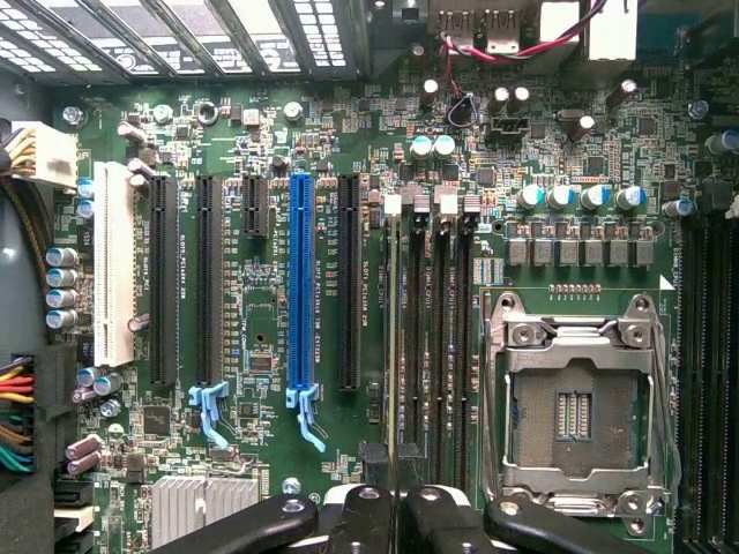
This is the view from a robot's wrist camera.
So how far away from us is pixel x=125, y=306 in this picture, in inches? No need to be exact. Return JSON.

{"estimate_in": 8}

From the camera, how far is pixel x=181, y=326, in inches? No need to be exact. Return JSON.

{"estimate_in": 8}

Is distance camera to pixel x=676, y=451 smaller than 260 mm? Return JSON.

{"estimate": true}

